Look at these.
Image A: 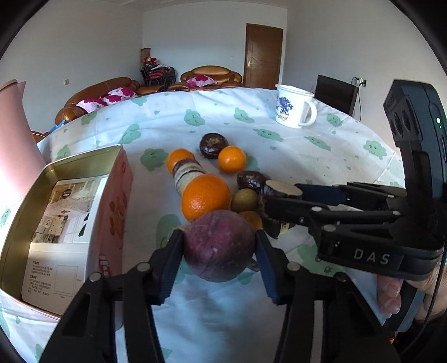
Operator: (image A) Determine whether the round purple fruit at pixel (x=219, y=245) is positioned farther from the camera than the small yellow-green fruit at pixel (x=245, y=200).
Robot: No.
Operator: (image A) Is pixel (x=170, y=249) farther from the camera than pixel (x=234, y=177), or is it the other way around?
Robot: Pixel (x=234, y=177).
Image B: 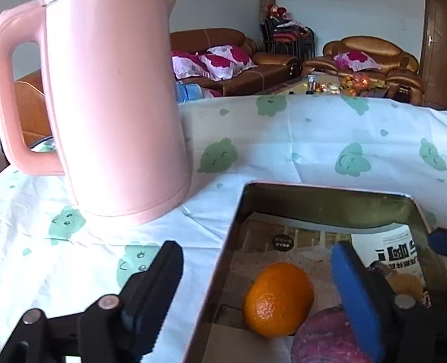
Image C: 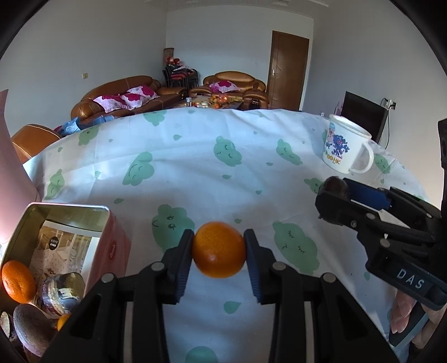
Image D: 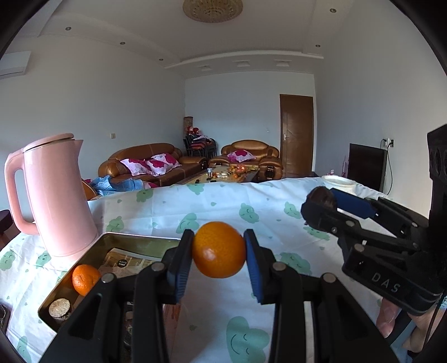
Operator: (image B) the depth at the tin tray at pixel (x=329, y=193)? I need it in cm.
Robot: About 22.3 cm.
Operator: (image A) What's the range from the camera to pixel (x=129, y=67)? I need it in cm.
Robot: About 271.1 cm.
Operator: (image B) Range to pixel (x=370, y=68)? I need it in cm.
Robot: About 289.1 cm.
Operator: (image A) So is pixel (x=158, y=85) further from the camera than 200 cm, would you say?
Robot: Yes.
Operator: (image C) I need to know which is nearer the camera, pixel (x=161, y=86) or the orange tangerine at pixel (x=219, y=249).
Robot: The orange tangerine at pixel (x=219, y=249).
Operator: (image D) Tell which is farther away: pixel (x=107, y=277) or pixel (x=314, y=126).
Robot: Pixel (x=314, y=126).
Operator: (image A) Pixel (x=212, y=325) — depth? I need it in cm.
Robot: About 9.2 cm.
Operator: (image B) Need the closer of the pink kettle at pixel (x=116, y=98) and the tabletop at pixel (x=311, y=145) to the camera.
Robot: The pink kettle.
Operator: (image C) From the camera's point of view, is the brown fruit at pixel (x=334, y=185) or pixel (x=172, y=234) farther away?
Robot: Pixel (x=172, y=234).
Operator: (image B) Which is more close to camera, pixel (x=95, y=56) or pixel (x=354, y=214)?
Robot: Pixel (x=95, y=56).
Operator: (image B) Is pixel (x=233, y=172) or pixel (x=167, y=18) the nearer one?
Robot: Pixel (x=167, y=18).
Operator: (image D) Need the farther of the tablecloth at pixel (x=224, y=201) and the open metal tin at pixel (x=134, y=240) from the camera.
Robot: The tablecloth.
